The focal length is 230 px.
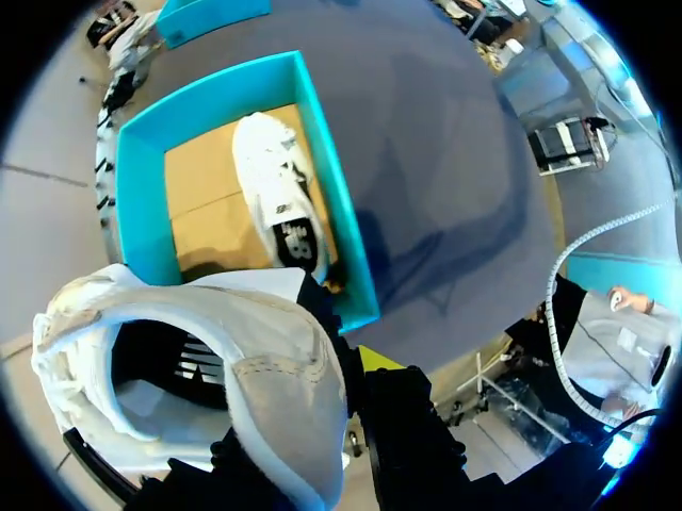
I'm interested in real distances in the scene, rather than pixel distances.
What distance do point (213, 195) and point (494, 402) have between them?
7.116ft

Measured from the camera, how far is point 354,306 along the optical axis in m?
0.292

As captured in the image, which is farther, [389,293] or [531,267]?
[531,267]

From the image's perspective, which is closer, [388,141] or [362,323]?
[362,323]

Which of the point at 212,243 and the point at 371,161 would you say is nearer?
the point at 212,243

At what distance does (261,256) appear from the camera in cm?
35.1

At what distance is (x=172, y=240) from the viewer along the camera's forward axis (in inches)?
12.62

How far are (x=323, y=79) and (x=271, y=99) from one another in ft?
0.423

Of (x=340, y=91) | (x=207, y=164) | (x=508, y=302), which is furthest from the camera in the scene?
(x=508, y=302)

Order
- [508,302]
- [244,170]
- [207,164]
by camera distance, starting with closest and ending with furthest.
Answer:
[244,170] < [207,164] < [508,302]

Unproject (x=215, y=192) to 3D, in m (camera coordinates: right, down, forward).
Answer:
(-0.210, -0.117, 0.330)

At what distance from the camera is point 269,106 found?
323 millimetres

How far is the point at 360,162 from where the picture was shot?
36.6 cm

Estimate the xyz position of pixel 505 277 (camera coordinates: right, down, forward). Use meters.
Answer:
(0.399, 0.039, 0.431)

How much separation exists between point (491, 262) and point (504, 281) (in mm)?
72

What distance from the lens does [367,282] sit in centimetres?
23.8

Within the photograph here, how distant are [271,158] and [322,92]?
0.710 feet

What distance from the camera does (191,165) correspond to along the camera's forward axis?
1.043 ft

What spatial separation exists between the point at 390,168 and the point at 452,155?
154 millimetres

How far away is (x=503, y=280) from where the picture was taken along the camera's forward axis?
0.431m

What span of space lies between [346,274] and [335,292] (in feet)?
0.174

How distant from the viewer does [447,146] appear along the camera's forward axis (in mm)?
388

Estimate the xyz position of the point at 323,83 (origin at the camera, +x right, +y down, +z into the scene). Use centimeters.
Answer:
(-3.1, -35.2, 34.5)
